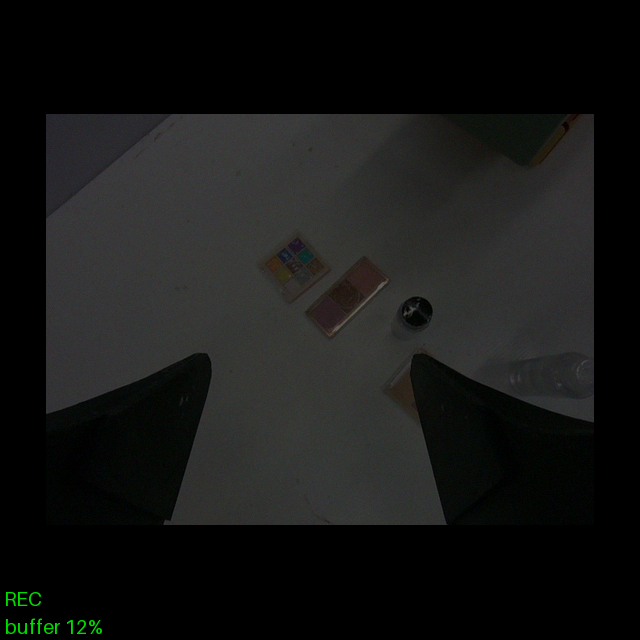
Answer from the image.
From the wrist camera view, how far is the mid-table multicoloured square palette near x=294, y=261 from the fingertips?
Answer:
30.1 centimetres.
